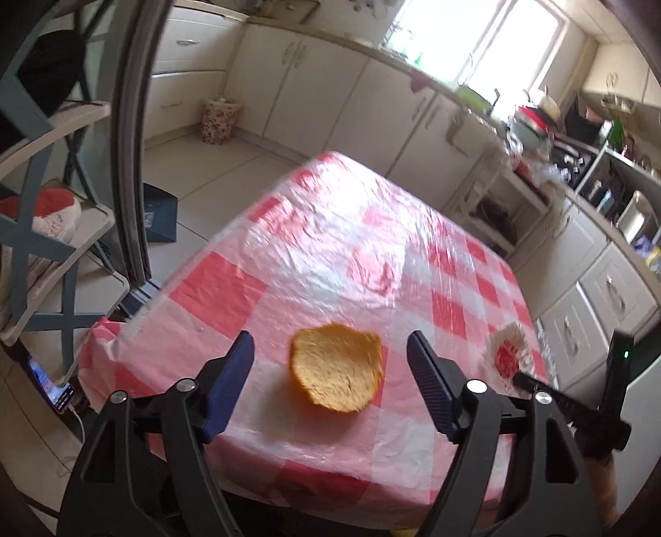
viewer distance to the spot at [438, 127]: 102.1 centimetres.
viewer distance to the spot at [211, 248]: 18.8 centimetres.
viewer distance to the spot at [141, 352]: 11.1 centimetres.
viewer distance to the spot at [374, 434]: 14.0 centimetres.
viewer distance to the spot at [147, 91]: 25.8 centimetres.
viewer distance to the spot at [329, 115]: 113.9 centimetres.
